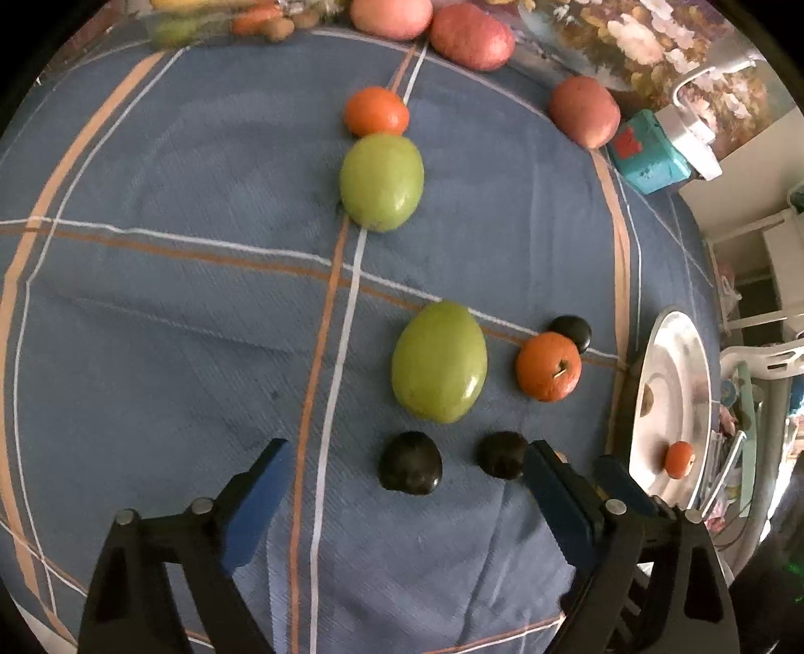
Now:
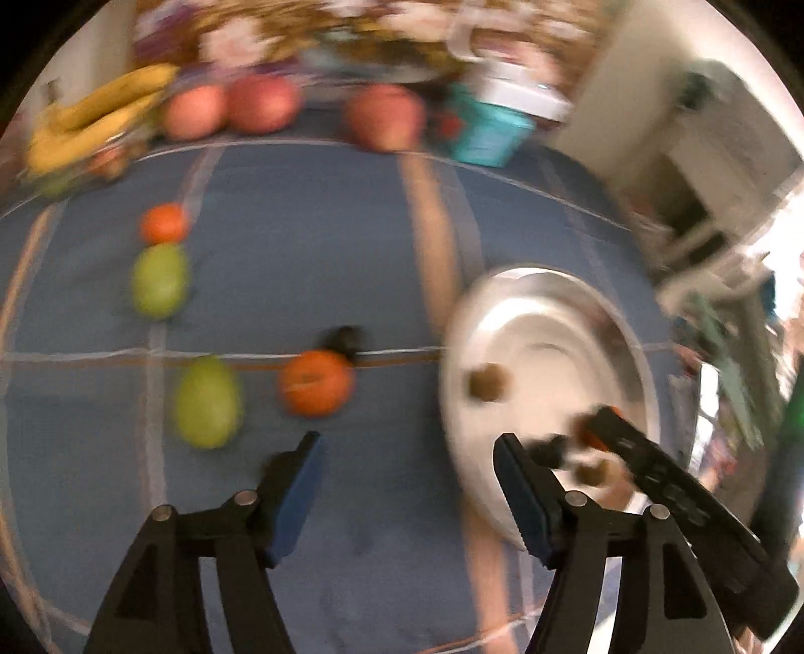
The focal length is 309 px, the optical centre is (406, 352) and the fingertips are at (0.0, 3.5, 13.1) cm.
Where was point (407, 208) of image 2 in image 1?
[610, 215]
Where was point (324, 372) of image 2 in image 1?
[573, 361]
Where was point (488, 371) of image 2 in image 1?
[648, 392]
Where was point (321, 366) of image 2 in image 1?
[573, 356]
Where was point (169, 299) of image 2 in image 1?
[403, 209]
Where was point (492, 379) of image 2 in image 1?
[647, 398]
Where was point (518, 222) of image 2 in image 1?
[660, 257]
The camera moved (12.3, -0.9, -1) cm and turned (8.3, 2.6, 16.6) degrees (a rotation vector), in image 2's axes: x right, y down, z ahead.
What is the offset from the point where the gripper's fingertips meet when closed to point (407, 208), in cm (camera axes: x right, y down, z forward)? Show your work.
Match in image 1: (610, 215)
Lens distortion: too large to triangulate
Depth ≈ 24.5 cm
Right of the camera ≈ 0.1 cm
Down from the camera ≈ -12.4 cm
Offset = (right, down, depth) − fingertips = (0.1, -12.4, 24.5) − (0.0, 3.5, 13.1) = (0.1, -15.9, 11.4) cm
Between the fingers? no
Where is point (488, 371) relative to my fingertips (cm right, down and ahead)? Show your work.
Match in image 1: (648, 392)
Lens distortion: too large to triangulate
Depth ≈ 19.9 cm
Right of the camera = (x − centre x) × depth / focal length = (488 − 406) × 19.9 / 309 = 5.3 cm
Down from the camera = (y − centre y) × depth / focal length = (371 − 352) × 19.9 / 309 = 1.2 cm
Offset = (right, down, depth) − fingertips = (5.3, 1.2, 19.9) − (0.0, 3.5, 13.1) = (5.3, -2.3, 6.8) cm
Between the fingers? no
